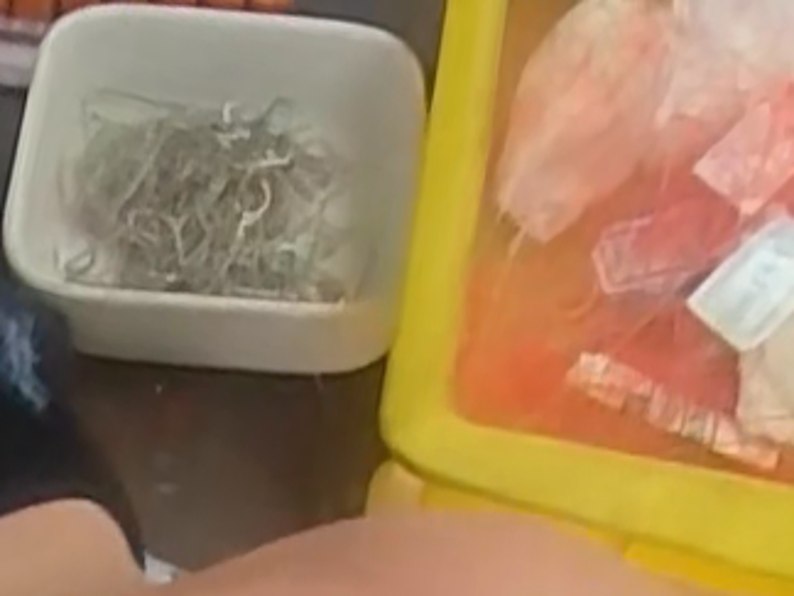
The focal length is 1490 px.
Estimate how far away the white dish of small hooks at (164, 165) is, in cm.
31.4
